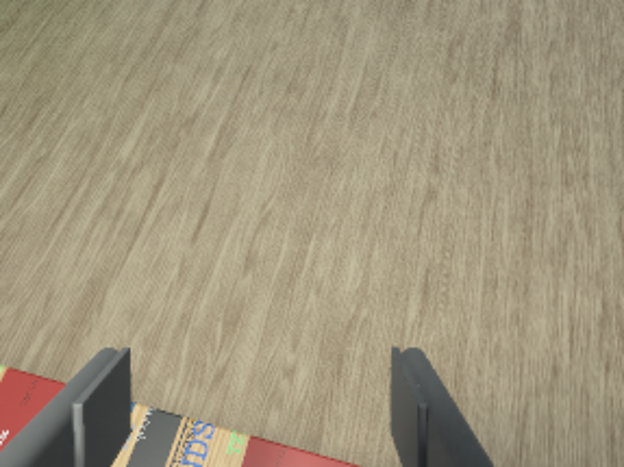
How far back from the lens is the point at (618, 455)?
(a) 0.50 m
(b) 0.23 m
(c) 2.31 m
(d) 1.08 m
(d) 1.08 m

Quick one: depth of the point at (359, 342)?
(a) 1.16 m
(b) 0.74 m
(a) 1.16 m

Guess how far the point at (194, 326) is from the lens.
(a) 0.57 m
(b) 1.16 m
(b) 1.16 m

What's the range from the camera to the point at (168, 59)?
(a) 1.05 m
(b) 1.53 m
(b) 1.53 m

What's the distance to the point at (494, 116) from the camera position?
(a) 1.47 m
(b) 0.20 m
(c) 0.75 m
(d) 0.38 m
(a) 1.47 m

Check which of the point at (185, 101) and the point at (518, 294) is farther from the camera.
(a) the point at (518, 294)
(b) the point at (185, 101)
(b) the point at (185, 101)

